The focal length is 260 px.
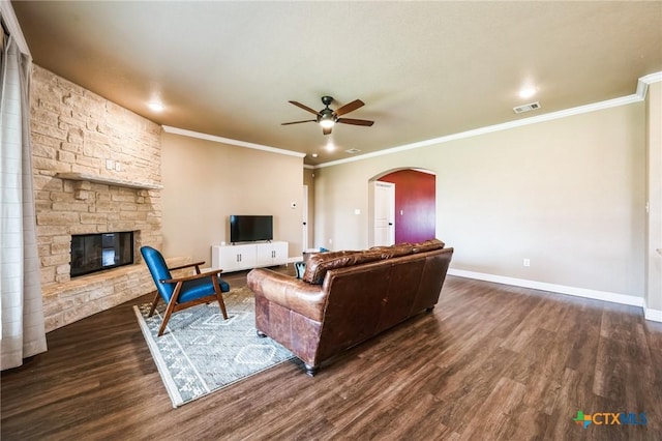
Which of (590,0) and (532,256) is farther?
(532,256)

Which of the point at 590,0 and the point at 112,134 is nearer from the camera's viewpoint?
the point at 590,0

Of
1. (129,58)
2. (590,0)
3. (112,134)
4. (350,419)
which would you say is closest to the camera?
(350,419)

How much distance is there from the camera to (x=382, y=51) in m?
2.51

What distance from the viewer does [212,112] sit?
4000mm

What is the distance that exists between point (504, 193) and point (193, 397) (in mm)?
5158

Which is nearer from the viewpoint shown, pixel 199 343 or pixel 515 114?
pixel 199 343

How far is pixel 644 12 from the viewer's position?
2.02 meters

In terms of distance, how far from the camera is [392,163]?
6.21 meters

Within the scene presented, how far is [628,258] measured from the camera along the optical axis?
3533mm

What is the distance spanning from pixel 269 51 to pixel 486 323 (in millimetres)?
3686

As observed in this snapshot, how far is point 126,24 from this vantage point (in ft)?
7.07

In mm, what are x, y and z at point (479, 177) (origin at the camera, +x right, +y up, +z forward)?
(2783, 805, 4887)

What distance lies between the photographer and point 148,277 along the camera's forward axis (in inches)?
156

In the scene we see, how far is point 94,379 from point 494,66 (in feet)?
14.9

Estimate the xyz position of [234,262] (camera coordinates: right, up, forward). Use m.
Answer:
(-1.92, -0.83, 5.18)

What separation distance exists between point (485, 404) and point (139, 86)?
4674 mm

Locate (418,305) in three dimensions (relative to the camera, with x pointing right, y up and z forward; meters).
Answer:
(1.01, -0.98, 3.01)

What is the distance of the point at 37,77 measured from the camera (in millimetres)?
2795

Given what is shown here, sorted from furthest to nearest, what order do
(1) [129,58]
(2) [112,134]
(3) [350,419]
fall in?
1. (2) [112,134]
2. (1) [129,58]
3. (3) [350,419]

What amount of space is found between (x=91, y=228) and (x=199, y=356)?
2.51 meters

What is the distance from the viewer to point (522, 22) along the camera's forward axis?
6.95ft

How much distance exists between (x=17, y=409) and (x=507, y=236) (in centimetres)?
591
